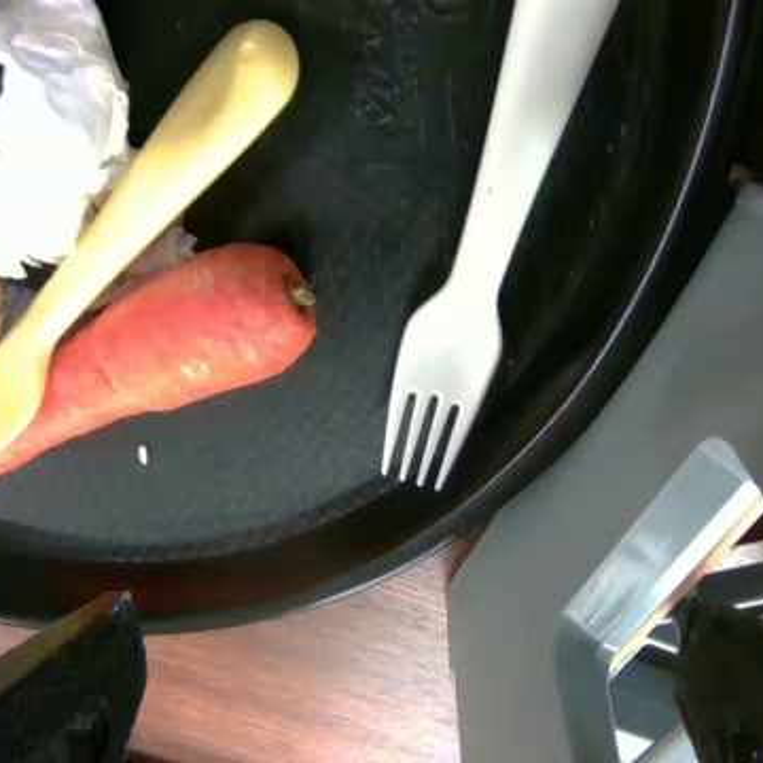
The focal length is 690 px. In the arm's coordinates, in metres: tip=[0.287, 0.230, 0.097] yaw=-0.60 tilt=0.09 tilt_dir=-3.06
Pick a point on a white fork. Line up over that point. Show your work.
White fork: pixel (452, 335)
Spot straight below the gripper: (439, 345)
Error right in the image ~ 0.003 m
Error up in the image ~ 0.002 m
Image right, in the arm's axes = (cos(yaw), sin(yaw)) = (cos(-0.60), sin(-0.60)) = (0.825, -0.565)
Image up, in the arm's axes = (-sin(yaw), cos(yaw)) = (0.565, 0.825)
Move = error right * image right + error up * image up = 0.003 * (0.825, -0.565) + 0.002 * (0.565, 0.825) = (0.004, 0.000) m
New position = tip + move = (0.287, 0.230) + (0.004, 0.000) = (0.291, 0.230) m
Distance to move = sqrt(0.004**2 + 0.000**2) = 0.004 m
Lined up before the move (within 0.02 m)? 0.004 < 0.02, so yes
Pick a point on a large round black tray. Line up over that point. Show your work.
Large round black tray: pixel (259, 522)
Spot straight below the gripper: (439, 345)
Error right in the image ~ -0.057 m
Error up in the image ~ -0.069 m
Image right, in the arm's axes = (cos(yaw), sin(yaw)) = (cos(-0.60), sin(-0.60)) = (0.825, -0.565)
Image up, in the arm's axes = (-sin(yaw), cos(yaw)) = (0.565, 0.825)
Move = error right * image right + error up * image up = -0.057 * (0.825, -0.565) + (-0.069) * (0.565, 0.825) = (-0.086, -0.025) m
New position = tip + move = (0.287, 0.230) + (-0.086, -0.025) = (0.201, 0.205) m
Distance to move = sqrt((-0.086)**2 + (-0.025)**2) = 0.090 m
Lined up before the move (within 0.02 m)? 0.090 >= 0.02, so no
